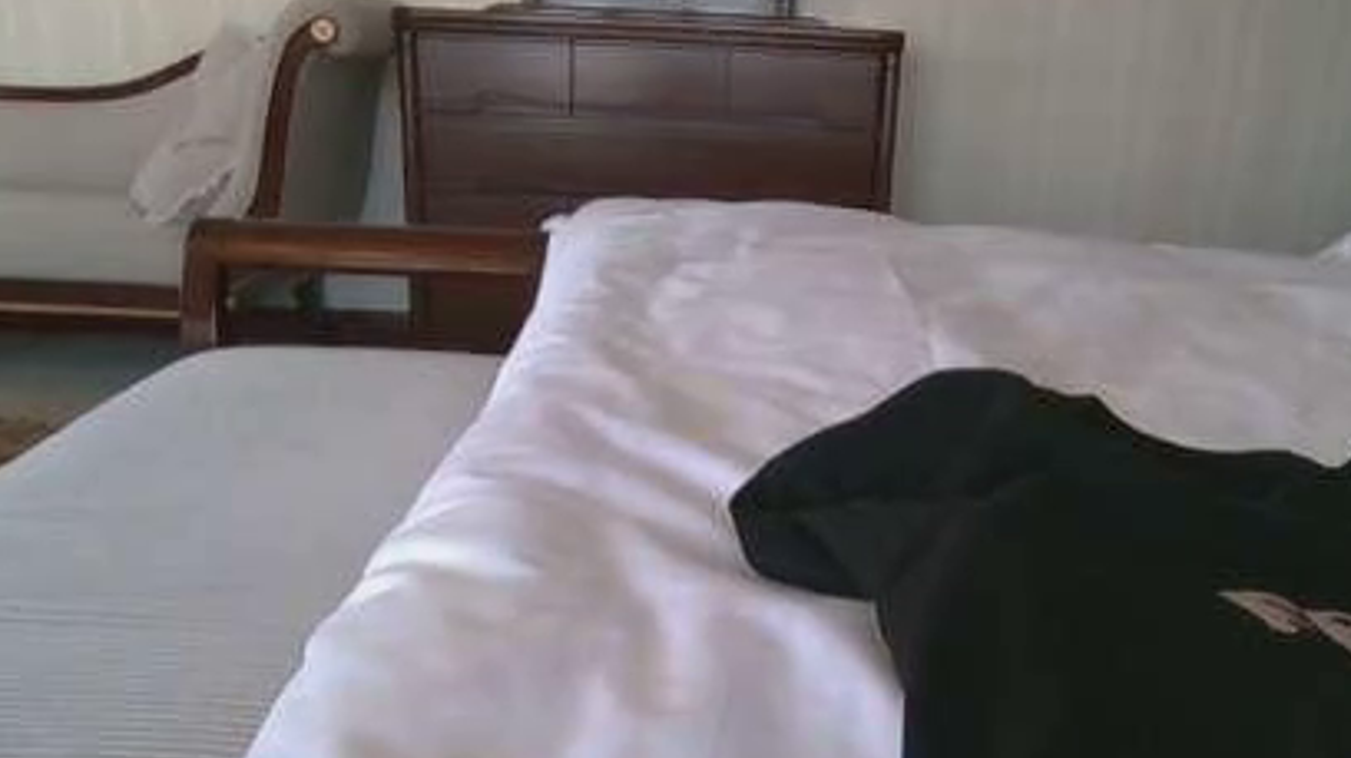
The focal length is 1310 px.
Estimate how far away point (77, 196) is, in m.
3.08
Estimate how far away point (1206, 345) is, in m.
1.01
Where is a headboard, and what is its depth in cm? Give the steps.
Position in the image: (538, 110)
Edge pixels: (405, 119), (892, 119)
Apparent span = 892 - 405 = 487 px
Actual span ≈ 112.6 cm
Distance from the camera = focal length · actual span / apparent span = 1310 · 112.6 / 487 = 302.9 cm
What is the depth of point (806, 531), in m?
0.54
